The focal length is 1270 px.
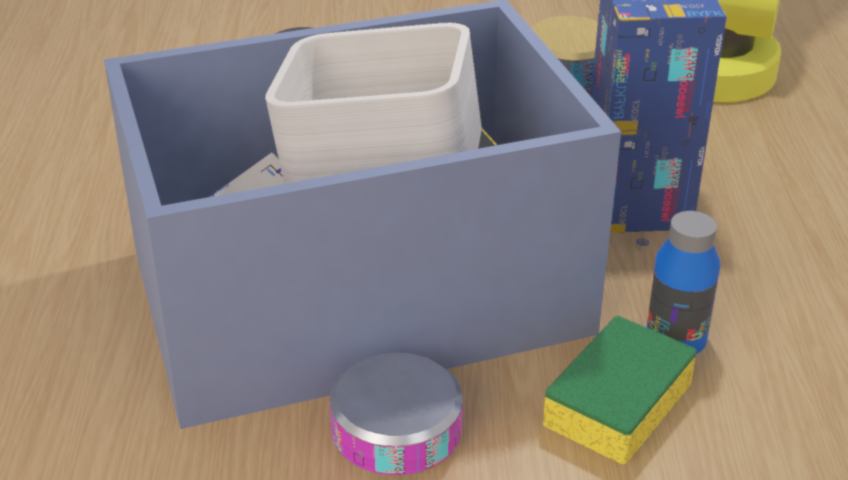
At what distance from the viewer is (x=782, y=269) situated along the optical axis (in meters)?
0.973

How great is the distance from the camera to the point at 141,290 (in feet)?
3.121

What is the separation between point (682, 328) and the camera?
2.876 ft

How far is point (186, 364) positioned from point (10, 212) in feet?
1.015

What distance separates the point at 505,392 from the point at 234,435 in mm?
183

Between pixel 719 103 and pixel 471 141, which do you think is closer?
pixel 471 141

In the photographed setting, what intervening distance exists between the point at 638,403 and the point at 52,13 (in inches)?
31.62

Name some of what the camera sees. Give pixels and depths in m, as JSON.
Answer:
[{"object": "bin", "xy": [378, 118], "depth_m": 0.805}, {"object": "can", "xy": [396, 414], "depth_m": 0.796}]

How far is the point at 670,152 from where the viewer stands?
96.8 cm

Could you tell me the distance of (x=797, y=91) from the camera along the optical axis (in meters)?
1.191

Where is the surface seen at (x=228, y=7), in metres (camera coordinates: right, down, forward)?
(-0.204, -0.243, 1.330)

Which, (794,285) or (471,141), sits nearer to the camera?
(471,141)

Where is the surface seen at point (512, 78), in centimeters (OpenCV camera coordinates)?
(6.6, -12.1, 95.4)

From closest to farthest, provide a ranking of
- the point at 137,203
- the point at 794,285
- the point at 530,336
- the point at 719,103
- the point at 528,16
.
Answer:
the point at 137,203
the point at 530,336
the point at 794,285
the point at 719,103
the point at 528,16

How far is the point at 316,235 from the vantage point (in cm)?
78.0

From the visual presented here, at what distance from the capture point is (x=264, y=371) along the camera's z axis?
830mm

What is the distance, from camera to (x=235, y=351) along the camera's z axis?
0.812 meters

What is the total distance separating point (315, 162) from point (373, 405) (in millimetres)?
161
